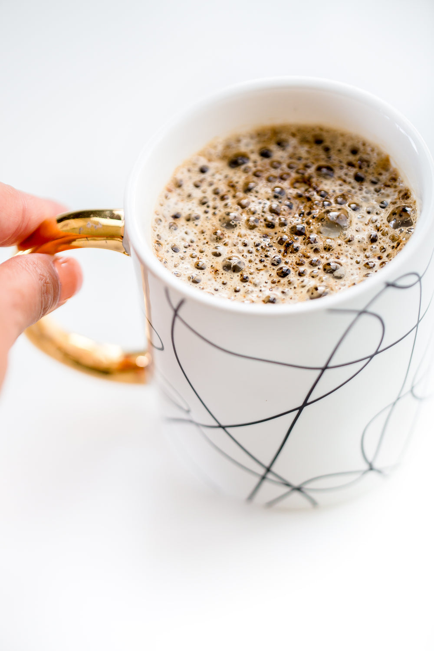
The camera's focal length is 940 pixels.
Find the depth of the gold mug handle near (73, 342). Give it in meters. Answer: 0.308
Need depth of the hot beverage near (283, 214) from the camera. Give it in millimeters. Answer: 265
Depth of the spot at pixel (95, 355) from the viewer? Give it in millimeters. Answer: 309
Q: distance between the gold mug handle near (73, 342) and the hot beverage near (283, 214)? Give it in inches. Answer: 3.4
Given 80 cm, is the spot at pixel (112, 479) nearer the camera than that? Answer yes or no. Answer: Yes.
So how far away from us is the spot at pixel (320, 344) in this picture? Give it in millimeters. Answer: 228
